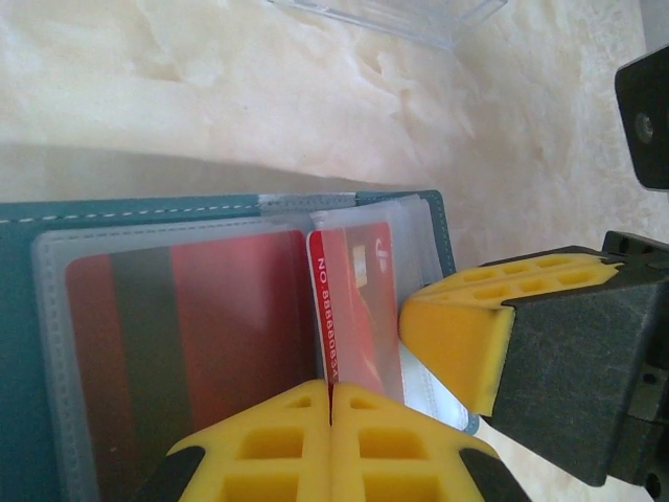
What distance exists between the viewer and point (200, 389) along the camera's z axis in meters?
0.102

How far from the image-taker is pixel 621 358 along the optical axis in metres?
0.103

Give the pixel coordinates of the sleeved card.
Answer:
(200, 346)

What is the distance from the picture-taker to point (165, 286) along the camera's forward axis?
0.326ft

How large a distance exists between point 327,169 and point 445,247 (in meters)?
0.067

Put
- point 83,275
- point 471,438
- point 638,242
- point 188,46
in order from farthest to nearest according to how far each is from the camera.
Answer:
point 638,242
point 188,46
point 83,275
point 471,438

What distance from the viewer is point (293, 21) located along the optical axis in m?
0.137

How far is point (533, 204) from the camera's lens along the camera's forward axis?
0.246 meters

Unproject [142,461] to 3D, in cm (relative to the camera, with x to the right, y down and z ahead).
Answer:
(-4.2, 4.7, 9.2)

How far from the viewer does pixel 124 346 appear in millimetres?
92

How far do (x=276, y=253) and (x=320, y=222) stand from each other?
1.8cm

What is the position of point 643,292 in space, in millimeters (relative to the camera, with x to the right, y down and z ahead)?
(77, 9, 99)

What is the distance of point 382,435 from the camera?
7.1 cm

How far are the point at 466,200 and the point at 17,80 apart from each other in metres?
0.173

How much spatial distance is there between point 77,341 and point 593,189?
0.359m

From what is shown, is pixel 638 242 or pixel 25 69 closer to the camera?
pixel 25 69

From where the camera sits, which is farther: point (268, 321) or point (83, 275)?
point (268, 321)

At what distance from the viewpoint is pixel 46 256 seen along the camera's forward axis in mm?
84
